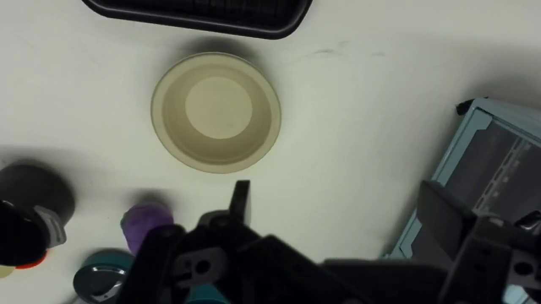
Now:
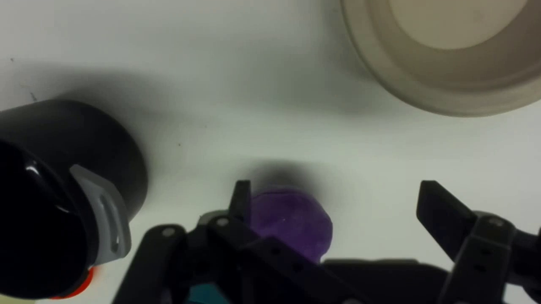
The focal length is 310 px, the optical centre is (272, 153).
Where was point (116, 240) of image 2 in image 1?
[59, 236]
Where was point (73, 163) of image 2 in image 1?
[34, 204]
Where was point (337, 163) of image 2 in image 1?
[179, 188]
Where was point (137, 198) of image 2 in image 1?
[68, 212]
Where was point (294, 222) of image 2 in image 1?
[149, 221]
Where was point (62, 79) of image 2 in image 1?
[19, 152]
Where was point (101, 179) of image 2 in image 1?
[48, 211]
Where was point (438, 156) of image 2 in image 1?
[229, 183]
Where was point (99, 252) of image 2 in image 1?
[51, 242]
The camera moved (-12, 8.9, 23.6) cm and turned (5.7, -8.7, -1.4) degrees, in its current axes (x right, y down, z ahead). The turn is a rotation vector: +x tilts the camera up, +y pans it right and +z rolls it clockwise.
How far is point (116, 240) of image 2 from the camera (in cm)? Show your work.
In image 1: (59, 236)
Lens distortion: small
Corrected for the turn = (59, 236) rotated by (-5.7, 8.7, 1.4) degrees = (115, 257)
Parallax in y = 257 - 240 = 17 px
Pixels from centre = 257 - 153 = 104 px
Depth = (focal length * move down - pixels from centre * move ahead) / parallax = (310 * 8.9 - 104 * 23.6) / 17 = (2759 - 2454.4) / 17 = 304.6 / 17 = 17.9 cm
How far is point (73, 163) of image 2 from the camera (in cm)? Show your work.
In image 1: (34, 204)
Lens distortion: small
Corrected for the turn = (34, 204) rotated by (-5.7, 8.7, 1.4) degrees = (96, 225)
Parallax in y = 225 - 163 = 62 px
Pixels from centre = 225 - 153 = 72 px
Depth = (focal length * move down - pixels from centre * move ahead) / parallax = (310 * 8.9 - 72 * 23.6) / 62 = (2759 - 1699.2) / 62 = 1059.8 / 62 = 17.1 cm
